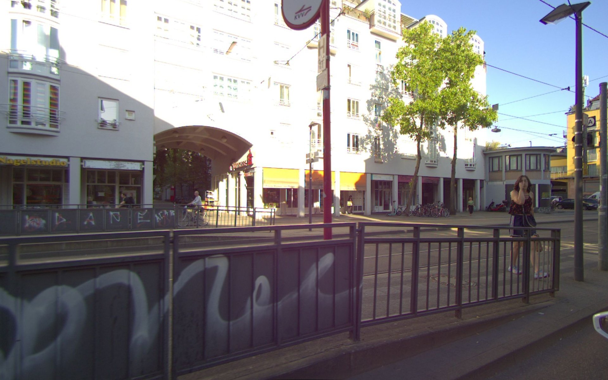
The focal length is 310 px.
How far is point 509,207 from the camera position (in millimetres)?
5670

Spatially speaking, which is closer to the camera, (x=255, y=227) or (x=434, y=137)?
(x=255, y=227)

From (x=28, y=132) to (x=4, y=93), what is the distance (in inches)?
77.4

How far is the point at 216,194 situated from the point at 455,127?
25685 millimetres

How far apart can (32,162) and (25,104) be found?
8.77 ft

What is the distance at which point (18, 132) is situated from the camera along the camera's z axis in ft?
48.9

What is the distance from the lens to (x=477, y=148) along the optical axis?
3532cm

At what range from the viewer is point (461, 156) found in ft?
111

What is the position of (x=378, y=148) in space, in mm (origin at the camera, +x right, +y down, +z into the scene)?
(6354, -3706, 27454)

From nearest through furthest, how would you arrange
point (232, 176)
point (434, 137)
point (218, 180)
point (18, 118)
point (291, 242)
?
point (291, 242), point (18, 118), point (232, 176), point (218, 180), point (434, 137)

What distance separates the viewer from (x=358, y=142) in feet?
85.8

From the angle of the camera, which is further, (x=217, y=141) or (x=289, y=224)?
(x=217, y=141)

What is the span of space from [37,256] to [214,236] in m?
4.36

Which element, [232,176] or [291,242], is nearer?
[291,242]

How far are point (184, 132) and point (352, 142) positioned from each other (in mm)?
13089

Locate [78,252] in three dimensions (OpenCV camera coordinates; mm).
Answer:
(-5899, 1507, 8075)

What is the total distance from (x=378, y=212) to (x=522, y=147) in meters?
17.7

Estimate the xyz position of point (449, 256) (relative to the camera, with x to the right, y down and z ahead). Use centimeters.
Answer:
(364, 158, 793)

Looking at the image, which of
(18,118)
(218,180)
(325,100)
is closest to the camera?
(325,100)

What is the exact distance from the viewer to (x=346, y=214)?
995 inches

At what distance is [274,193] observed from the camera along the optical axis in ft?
85.2

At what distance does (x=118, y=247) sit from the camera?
861cm

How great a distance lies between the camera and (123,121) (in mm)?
17199
